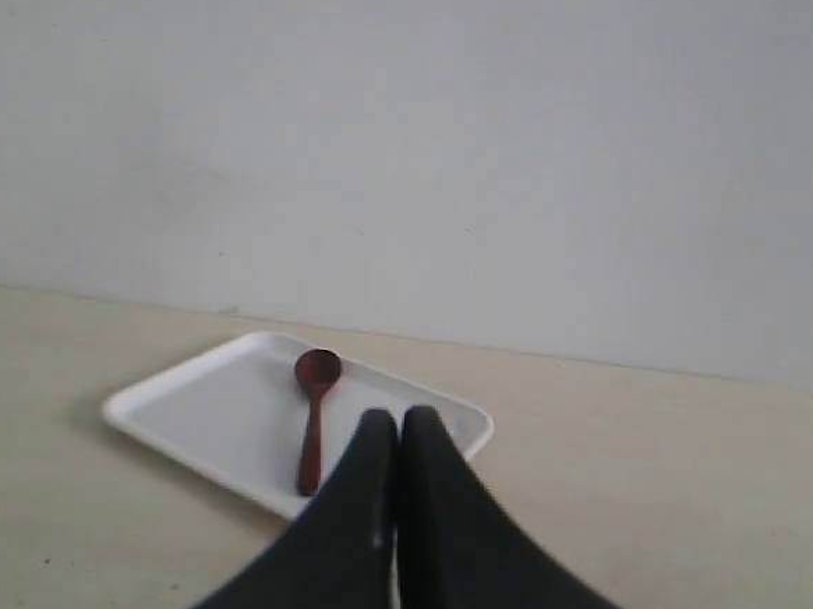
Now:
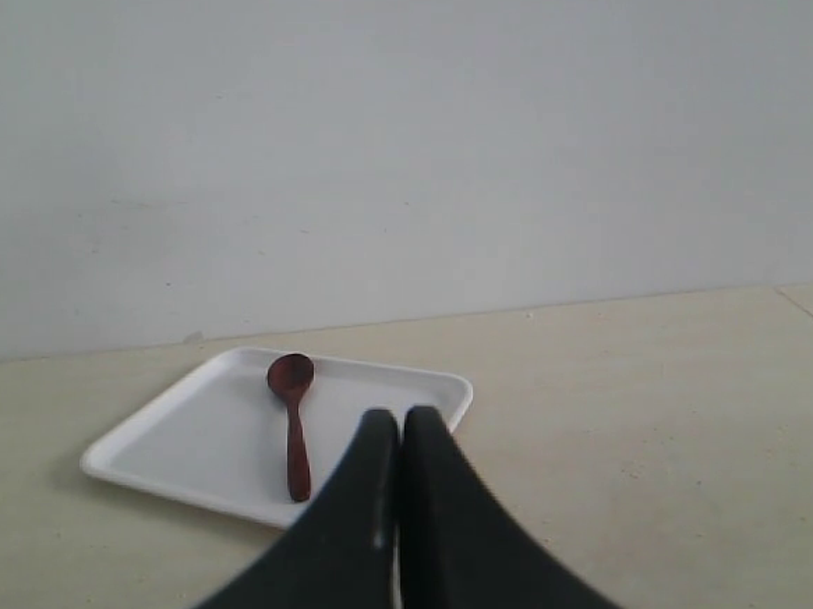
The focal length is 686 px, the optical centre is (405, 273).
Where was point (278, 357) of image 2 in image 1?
[309, 349]
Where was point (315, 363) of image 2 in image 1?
[344, 363]
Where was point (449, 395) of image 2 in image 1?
[470, 424]
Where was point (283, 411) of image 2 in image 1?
[305, 404]
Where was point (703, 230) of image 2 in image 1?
[754, 319]
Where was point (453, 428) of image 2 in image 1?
[471, 456]
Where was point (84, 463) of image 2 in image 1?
[104, 410]
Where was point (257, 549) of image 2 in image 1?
[260, 534]
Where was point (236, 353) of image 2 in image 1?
[268, 336]
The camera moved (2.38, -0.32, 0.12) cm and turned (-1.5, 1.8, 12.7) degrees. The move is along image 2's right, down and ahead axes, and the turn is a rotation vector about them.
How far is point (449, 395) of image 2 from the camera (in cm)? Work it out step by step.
Match in image 1: (470, 424)
Lens distortion: small
Without the rotation = (470, 424) rotated by (1.5, -1.8, -12.7) degrees = (478, 390)
Shift in x = 478 - 449 = 29 px
Pixels from centre = 478 - 405 = 73 px
Depth = (focal length × move right - pixels from centre × move ahead) / shift = (686 × 2.38 - 73 × 0.12) / 29 = (1632.68 - 8.76) / 29 = 1623.92 / 29 = 56.0 cm
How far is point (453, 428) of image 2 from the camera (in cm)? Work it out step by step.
Match in image 1: (471, 456)
Lens distortion: small
Without the rotation = (471, 456) rotated by (1.5, -1.8, -12.7) degrees = (485, 420)
Shift in x = 485 - 453 = 32 px
Pixels from centre = 485 - 405 = 80 px
Depth = (focal length × move right - pixels from centre × move ahead) / shift = (686 × 2.38 - 80 × 0.12) / 32 = (1632.68 - 9.6) / 32 = 1623.08 / 32 = 50.7 cm
